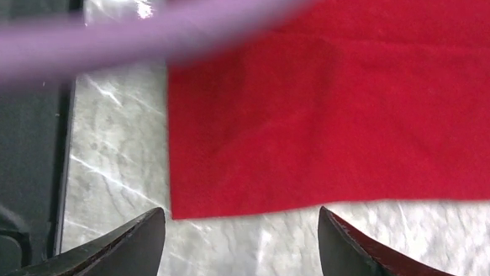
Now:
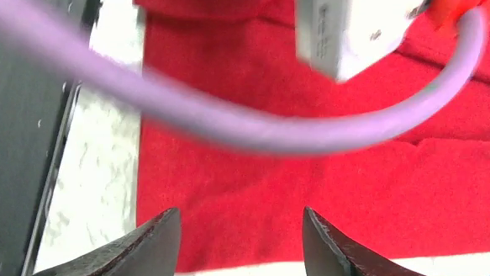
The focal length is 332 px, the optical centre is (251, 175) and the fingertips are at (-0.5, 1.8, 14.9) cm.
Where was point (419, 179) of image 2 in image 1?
out of view
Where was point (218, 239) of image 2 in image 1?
[261, 180]
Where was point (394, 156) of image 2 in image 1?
[477, 69]
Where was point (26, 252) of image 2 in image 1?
[54, 221]
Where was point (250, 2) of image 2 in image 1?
out of view
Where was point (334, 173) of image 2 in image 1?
[399, 95]
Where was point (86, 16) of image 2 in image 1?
out of view
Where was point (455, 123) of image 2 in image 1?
out of view
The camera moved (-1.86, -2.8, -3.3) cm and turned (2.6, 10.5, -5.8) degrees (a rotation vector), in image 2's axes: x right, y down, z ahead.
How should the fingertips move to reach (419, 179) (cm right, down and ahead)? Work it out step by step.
Same point in image 1: out of view, so can't triangulate
Depth ≈ 28.9 cm
Right of the camera ≈ 14.8 cm
Down from the camera ≈ 0.3 cm
From the fingertips = (right, down, depth) − fingertips = (14.8, 0.3, 28.9) − (-0.5, 1.8, 14.9) = (15.3, -1.5, 14.0) cm
Would closing now pinch that exact spot? no
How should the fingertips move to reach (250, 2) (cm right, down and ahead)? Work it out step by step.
Same point in image 1: out of view, so can't triangulate
Depth ≈ 22.2 cm
Right of the camera = (x − centre x) × depth ÷ focal length = (250 − 251) × 22.2 ÷ 332 = -0.1 cm
Down from the camera = (y − centre y) × depth ÷ focal length = (2 − 175) × 22.2 ÷ 332 = -11.6 cm
From the fingertips = (right, down, depth) − fingertips = (-0.1, -11.6, 22.2) − (-0.5, 1.8, 14.9) = (0.4, -13.4, 7.3) cm
Would closing now pinch that exact spot? no
